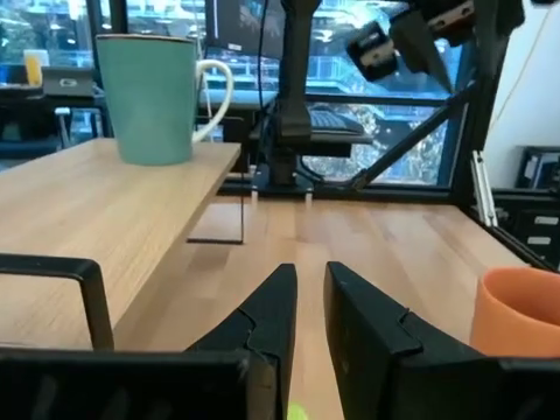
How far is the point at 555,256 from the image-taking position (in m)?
0.806

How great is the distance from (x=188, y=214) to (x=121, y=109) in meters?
0.172

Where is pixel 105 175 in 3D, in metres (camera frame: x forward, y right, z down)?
(0.340, -0.158, -0.031)

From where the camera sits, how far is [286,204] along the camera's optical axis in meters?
0.748

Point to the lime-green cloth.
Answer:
(296,411)

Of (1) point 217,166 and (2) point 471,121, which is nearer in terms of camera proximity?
(1) point 217,166

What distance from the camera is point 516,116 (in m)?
3.009

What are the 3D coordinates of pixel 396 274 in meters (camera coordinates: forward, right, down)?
(0.499, 0.153, 0.086)

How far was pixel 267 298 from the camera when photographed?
0.079 m

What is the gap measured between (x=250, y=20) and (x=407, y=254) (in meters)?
0.810

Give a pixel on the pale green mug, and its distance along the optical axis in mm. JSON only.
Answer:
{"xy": [144, 96], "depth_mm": 357}

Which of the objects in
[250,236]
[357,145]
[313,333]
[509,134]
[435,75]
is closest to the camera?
[435,75]

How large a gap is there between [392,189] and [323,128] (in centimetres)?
39.5

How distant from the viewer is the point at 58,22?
2.388 m

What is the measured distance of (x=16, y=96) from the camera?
1789 millimetres

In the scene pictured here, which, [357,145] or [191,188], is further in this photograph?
[357,145]

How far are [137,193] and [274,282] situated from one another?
239 millimetres

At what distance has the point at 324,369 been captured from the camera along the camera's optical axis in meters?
0.330

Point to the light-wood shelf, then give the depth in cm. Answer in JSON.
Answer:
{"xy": [75, 210], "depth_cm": 25.6}

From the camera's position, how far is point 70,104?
5.828 feet
